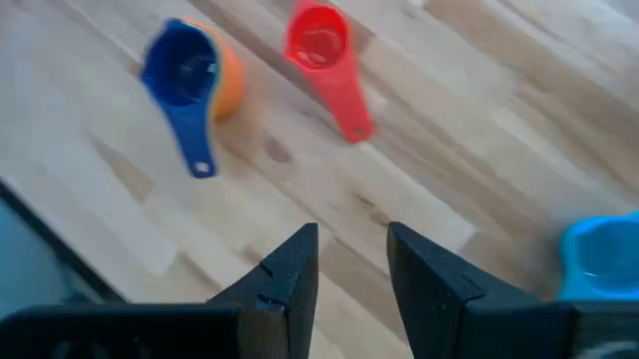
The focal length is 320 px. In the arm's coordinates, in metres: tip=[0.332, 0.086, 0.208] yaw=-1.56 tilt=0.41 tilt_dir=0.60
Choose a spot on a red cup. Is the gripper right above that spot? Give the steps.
Red cup: pixel (321, 45)
Going straight down, the gripper lands at: (389, 195)
Offset right in the image ≈ -0.066 m
Offset up in the image ≈ 0.149 m
Image right, in the arm's axes = (cos(yaw), sin(yaw)) = (cos(-1.56), sin(-1.56)) = (0.011, -1.000)
Image up, in the arm's axes = (-sin(yaw), cos(yaw)) = (1.000, 0.011)
Move = offset right × image right + offset up × image up = -0.066 × (0.011, -1.000) + 0.149 × (1.000, 0.011) = (0.148, 0.068) m
Goal = tip + move = (0.332, 0.086) + (0.148, 0.068) = (0.480, 0.154) m
Length of the move = √(0.148² + 0.068²) = 0.163 m
Lined up (within 0.02 m)? 0.163 ≥ 0.02, so no
